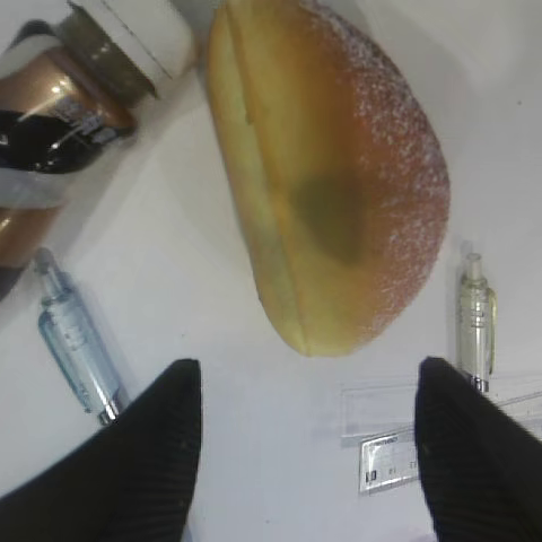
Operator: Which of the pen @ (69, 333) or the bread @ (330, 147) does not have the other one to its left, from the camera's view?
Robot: the pen
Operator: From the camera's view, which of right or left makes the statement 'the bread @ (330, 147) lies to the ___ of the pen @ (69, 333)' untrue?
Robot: left
